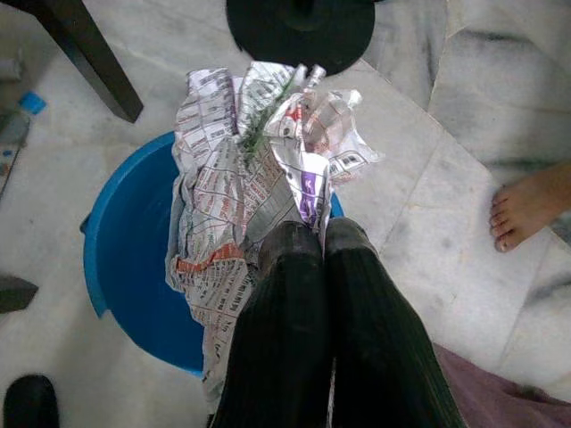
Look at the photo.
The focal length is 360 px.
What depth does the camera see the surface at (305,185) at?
About 10.3 centimeters
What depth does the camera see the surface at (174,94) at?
About 62.6 centimeters
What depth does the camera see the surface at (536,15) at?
About 75.4 centimeters
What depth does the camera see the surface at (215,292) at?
About 12.8 centimeters
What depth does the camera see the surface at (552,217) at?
About 64.6 centimeters
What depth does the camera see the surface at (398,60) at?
About 69.1 centimeters
